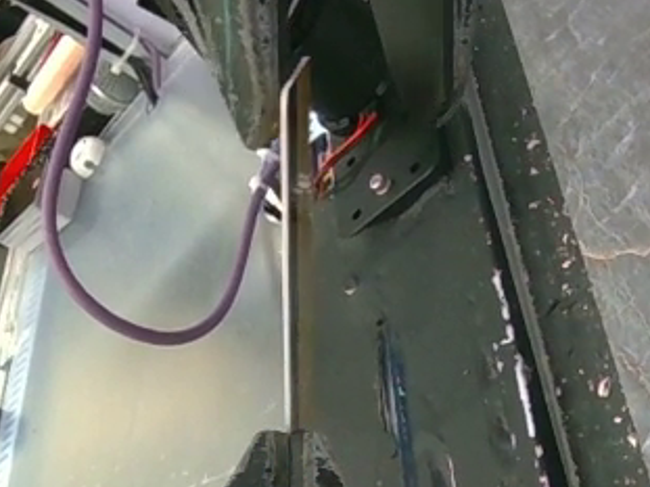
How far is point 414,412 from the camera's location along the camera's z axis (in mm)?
372

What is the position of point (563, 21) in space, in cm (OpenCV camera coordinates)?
(10.7, -9.9, 42.4)

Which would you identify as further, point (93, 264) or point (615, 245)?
point (93, 264)

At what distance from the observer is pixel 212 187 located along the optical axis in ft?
2.093

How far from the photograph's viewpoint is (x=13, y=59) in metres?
1.347

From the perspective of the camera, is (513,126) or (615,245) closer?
(615,245)

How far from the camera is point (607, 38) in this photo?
0.394m

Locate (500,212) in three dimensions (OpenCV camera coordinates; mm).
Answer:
(76, -13, 399)

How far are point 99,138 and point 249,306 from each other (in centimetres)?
42.7

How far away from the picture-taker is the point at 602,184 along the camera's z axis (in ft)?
1.163

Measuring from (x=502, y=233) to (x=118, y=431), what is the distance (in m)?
0.311

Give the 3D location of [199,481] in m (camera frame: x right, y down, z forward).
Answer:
(-0.068, 0.128, 0.474)

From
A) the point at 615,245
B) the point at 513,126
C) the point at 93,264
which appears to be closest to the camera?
the point at 615,245

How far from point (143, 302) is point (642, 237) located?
39.8 cm

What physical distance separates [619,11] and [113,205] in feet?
1.623

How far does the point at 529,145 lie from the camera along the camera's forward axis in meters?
0.402

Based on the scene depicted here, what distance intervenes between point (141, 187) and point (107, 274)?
0.080 metres

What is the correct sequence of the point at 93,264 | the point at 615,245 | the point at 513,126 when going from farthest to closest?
1. the point at 93,264
2. the point at 513,126
3. the point at 615,245

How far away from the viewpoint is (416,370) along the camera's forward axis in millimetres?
383

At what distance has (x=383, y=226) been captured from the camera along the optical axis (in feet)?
1.473

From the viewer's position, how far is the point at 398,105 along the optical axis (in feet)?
1.556

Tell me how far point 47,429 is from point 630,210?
1.627ft
